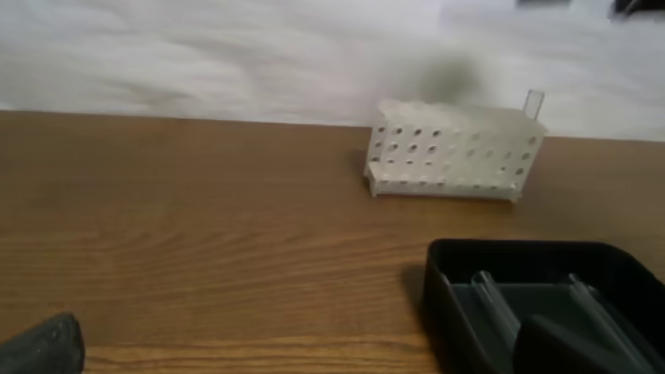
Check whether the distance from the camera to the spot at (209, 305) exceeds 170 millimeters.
yes
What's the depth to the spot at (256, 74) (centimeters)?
Roughly 59.8 centimeters.
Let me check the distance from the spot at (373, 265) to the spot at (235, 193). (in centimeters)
16.8 centimeters or so.
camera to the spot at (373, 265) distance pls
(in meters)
The camera is 0.400 meters from the spot at (373, 265).
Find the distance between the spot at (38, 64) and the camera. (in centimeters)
Around 53.5 centimeters.
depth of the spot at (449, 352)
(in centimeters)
Roughly 33.0 centimeters from the viewpoint.
